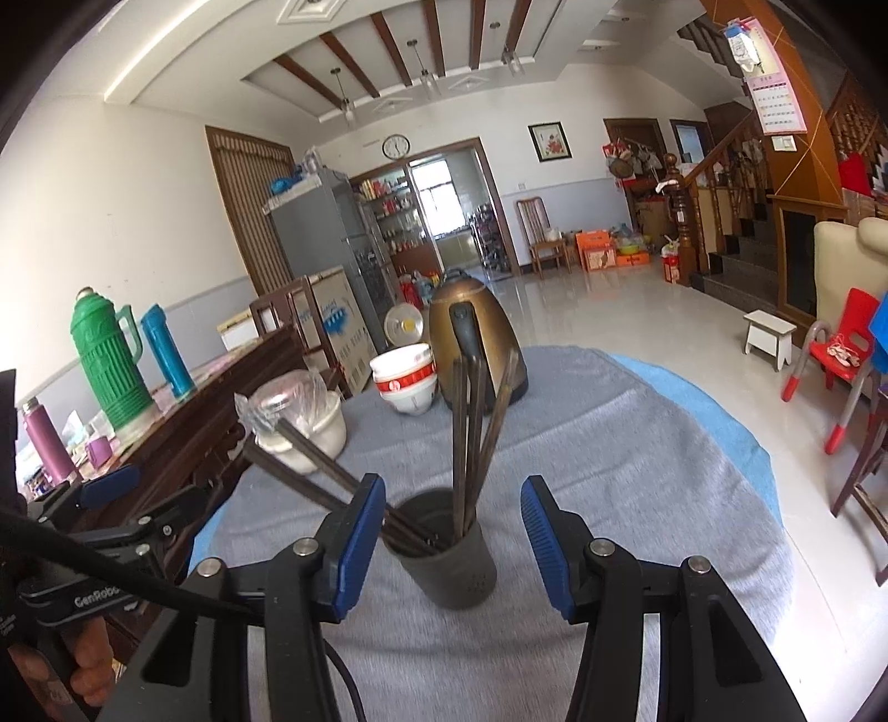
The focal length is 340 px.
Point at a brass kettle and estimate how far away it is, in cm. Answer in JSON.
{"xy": [470, 324], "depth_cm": 45.8}
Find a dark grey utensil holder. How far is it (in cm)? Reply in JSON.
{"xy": [458, 577], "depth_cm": 25.0}
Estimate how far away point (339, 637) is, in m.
0.273
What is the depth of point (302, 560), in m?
0.077
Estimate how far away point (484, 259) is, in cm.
474.3
